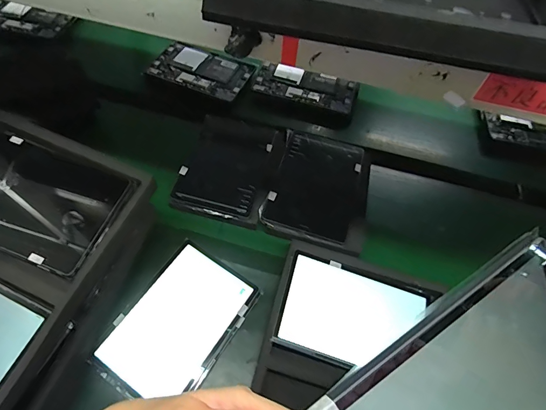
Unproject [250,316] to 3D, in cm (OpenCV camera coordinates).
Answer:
(-4.1, 19.7, 65.1)

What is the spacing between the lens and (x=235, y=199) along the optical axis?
29.28 inches

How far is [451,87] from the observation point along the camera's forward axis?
1.170 feet

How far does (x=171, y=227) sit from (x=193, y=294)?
0.436ft

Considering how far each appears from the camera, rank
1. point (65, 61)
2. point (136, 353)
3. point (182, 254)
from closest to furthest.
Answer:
point (136, 353)
point (182, 254)
point (65, 61)

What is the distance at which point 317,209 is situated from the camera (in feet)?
2.504

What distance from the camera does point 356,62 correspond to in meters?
0.356

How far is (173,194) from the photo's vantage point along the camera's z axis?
72.4 centimetres

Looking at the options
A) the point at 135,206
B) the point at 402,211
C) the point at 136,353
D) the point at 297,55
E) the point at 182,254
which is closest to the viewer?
the point at 297,55

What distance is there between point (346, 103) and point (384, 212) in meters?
0.340

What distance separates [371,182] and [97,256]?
581 mm

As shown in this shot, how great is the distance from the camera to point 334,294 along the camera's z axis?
0.633 metres

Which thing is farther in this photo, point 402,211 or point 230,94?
point 230,94

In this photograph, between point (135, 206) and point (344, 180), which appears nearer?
point (135, 206)

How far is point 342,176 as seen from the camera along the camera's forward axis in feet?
2.683

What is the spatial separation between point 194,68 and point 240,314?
2.248 ft

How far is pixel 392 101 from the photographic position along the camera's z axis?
1.141 metres

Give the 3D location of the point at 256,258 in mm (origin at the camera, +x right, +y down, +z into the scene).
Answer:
(-32, 100, 694)

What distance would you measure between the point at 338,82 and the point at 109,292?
2.598ft

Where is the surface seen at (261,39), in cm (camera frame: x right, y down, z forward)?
(-1.2, -15.9, 35.6)

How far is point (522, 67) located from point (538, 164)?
2.343 ft

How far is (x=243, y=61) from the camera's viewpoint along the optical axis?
3.340 ft

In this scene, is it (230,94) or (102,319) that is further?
(230,94)
